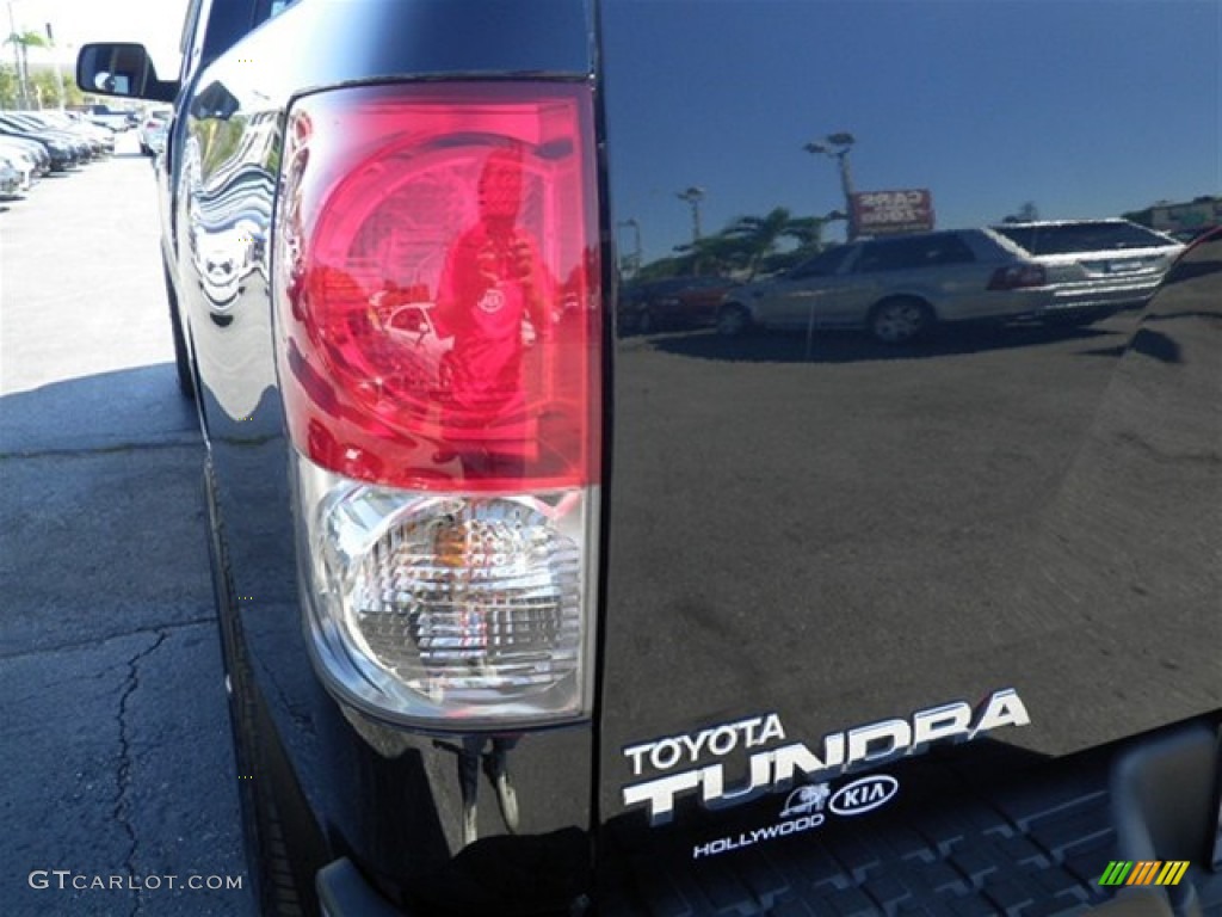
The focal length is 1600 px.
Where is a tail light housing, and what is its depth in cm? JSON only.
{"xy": [444, 395], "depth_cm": 104.1}
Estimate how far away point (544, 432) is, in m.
1.05
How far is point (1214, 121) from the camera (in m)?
1.22
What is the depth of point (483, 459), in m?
1.05
